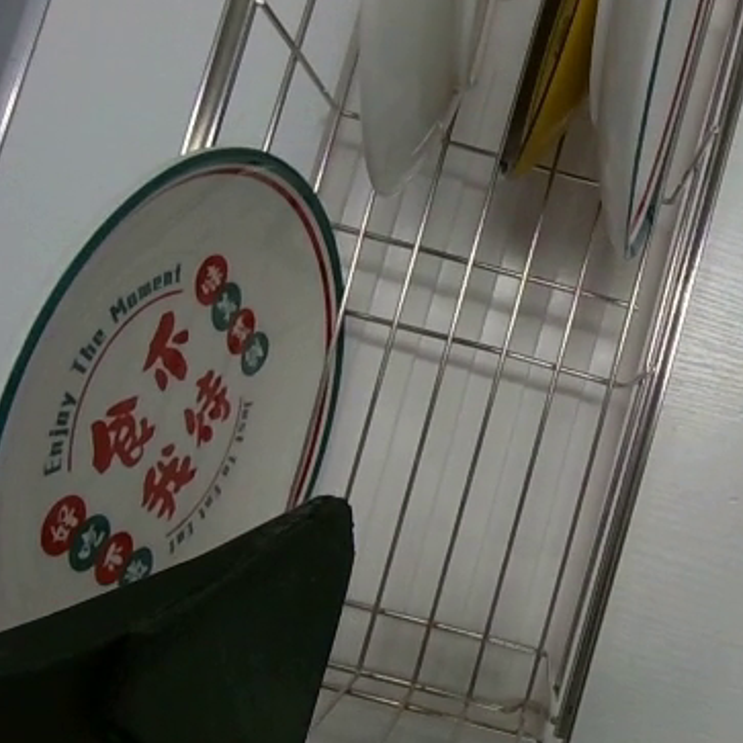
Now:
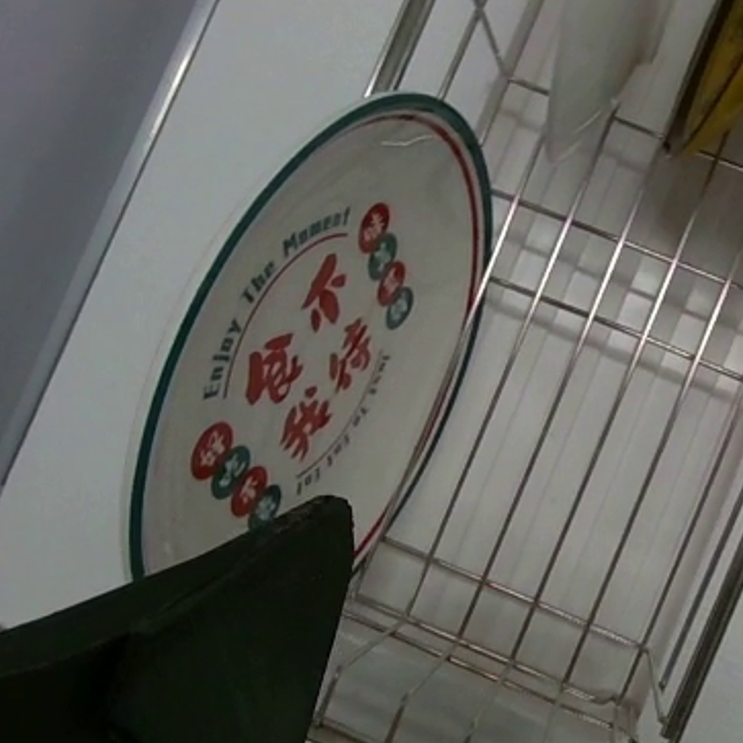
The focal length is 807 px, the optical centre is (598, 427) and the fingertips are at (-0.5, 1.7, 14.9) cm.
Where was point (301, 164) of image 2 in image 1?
[114, 229]
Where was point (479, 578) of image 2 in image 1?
[372, 607]
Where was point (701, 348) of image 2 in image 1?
[560, 357]
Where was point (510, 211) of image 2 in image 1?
[357, 245]
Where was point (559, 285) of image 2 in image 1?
[419, 310]
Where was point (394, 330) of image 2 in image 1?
[252, 376]
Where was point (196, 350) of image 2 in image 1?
[27, 428]
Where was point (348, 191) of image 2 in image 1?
[176, 248]
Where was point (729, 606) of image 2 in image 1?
[603, 599]
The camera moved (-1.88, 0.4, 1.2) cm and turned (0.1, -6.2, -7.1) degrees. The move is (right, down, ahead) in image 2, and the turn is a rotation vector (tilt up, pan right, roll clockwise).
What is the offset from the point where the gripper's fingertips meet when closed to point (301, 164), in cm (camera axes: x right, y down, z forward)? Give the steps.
Match in image 1: (114, 229)
Lens distortion: too large to triangulate
Depth ≈ 19.9 cm
Right of the camera = (x − centre x) × depth / focal length = (301 − 598) × 19.9 / 807 = -7.3 cm
Down from the camera = (y − centre y) × depth / focal length = (164 − 427) × 19.9 / 807 = -6.5 cm
Offset = (right, down, depth) − fingertips = (-7.3, -6.5, 19.9) − (-0.5, 1.7, 14.9) = (-6.8, -8.2, 5.0) cm
Between the fingers? no
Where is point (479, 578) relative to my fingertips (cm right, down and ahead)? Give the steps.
Match in image 1: (372, 607)
Lens distortion: small
Without the rotation = (372, 607) rotated by (-0.1, 6.2, 7.1) degrees = (444, 581)
Parallax in x = 444 − 479 = -35 px
Pixels from centre = 444 − 598 = -154 px
Depth = (focal length × move right − pixels from centre × move ahead) / parallax = (807 × (-1.88) − (-154) × 1.2) / (-35) = (-1517.16 − (-184.8)) / (-35) = -1332.36 / (-35) = 38.1 cm
Right of the camera = (x − centre x) × depth / focal length = (479 − 598) × 38.1 / 807 = -5.6 cm
Down from the camera = (y − centre y) × depth / focal length = (578 − 427) × 38.1 / 807 = 7.1 cm
Offset = (right, down, depth) − fingertips = (-5.6, 7.1, 38.1) − (-0.5, 1.7, 14.9) = (-5.1, 5.4, 23.2) cm
Between the fingers? no
